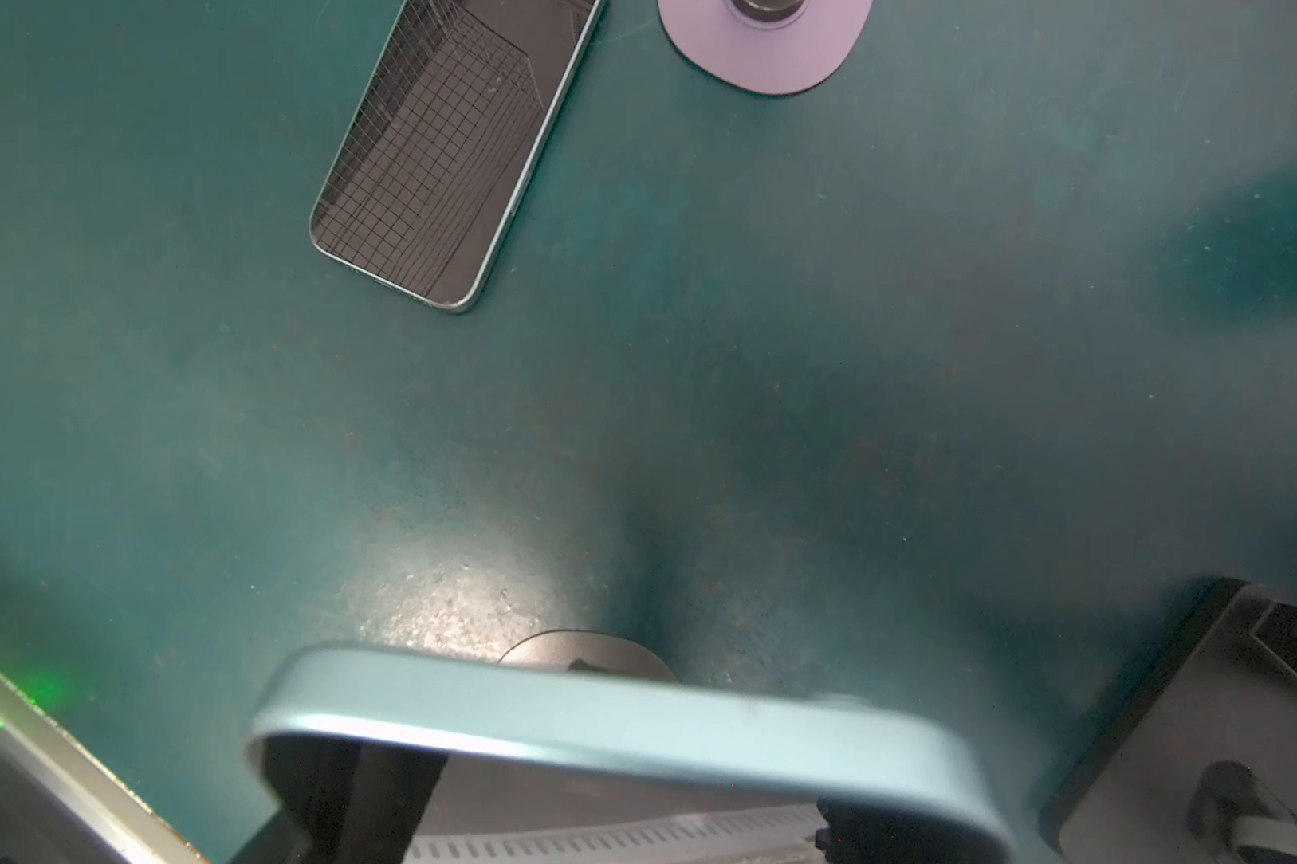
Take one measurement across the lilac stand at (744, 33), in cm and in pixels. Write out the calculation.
Actual size ≈ 7.6 cm
Opposite edges: (667, 33), (859, 33)
Size in pixels = 859 - 667 = 192 px
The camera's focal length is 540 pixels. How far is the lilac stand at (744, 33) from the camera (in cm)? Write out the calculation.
Depth = focal length · actual size / size in pixels = 540 · 7.6 / 192 = 21.4 cm
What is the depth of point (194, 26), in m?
0.221
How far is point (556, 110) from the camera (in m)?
0.211
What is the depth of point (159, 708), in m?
0.202
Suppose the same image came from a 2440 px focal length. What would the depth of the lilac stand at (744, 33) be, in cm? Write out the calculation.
Depth = focal length · actual size / size in pixels = 2440 · 7.6 / 192 = 96.6 cm
